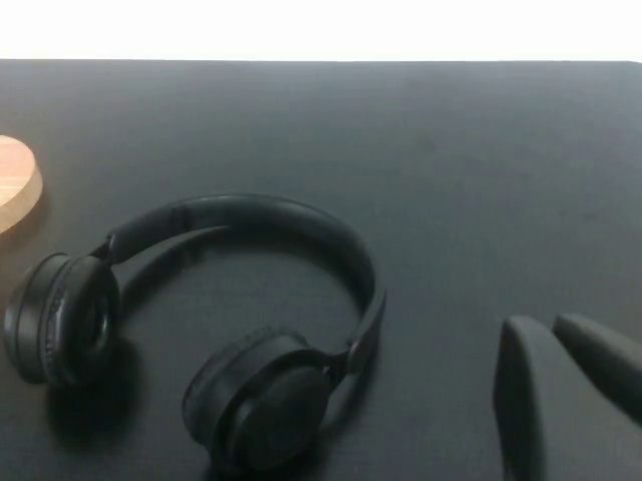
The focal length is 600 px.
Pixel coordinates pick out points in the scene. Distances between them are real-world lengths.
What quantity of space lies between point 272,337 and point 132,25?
1.549ft

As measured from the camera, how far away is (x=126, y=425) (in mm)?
313

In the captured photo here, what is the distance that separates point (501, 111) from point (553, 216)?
0.509 feet

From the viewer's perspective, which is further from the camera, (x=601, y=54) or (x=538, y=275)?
(x=601, y=54)

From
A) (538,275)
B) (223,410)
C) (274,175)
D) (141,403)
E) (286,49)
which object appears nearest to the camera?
(223,410)

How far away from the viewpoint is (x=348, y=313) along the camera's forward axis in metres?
0.370

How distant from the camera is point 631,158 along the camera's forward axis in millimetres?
502

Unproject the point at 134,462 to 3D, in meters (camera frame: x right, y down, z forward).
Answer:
(-0.086, 0.104, 0.296)

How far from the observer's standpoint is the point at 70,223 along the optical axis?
434 mm

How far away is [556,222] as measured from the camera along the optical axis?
43.7 cm

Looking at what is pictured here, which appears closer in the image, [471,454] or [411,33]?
[471,454]

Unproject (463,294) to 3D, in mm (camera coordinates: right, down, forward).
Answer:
(95, 30, 383)

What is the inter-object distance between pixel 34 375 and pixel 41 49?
17.99 inches

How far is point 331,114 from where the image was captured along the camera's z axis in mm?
554

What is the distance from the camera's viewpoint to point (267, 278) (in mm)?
391

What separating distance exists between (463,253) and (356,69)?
0.289 metres

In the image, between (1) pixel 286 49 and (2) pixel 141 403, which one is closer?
(2) pixel 141 403

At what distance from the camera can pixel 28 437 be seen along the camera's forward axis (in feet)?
1.010

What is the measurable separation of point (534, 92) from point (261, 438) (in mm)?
457

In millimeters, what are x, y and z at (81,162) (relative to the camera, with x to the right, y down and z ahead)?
(-187, -69, 494)

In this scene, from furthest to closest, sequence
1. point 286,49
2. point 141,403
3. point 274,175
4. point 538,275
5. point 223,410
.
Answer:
point 286,49
point 274,175
point 538,275
point 141,403
point 223,410

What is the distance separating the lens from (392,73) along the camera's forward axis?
61.9 centimetres

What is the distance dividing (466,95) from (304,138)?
0.174m
